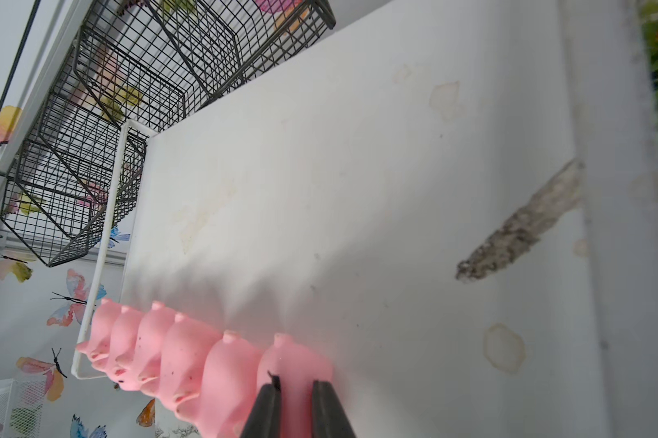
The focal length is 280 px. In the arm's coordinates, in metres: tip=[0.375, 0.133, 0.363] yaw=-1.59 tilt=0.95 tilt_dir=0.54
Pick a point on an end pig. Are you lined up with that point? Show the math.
End pig: at (293, 366)
Where the gripper would land if lowered vertically: (290, 401)
Error right in the picture ≈ 0.002 m
Error up in the picture ≈ 0.011 m
Picture right, in the arm's axes = (cos(yaw), sin(yaw)) = (cos(-1.59), sin(-1.59)) = (-0.019, -1.000)
Picture up, in the arm's axes = (-sin(yaw), cos(yaw)) = (1.000, -0.019)
Move = error right * picture right + error up * picture up = 0.002 * (-0.019, -1.000) + 0.011 * (1.000, -0.019) = (0.011, -0.002) m
Target = tip + move = (0.375, 0.133) + (0.011, -0.002) = (0.386, 0.131) m
Length of the move = sqrt(0.011^2 + (-0.002)^2) = 0.011 m
Lined up (within 0.02 m)? 0.011 < 0.02, so yes
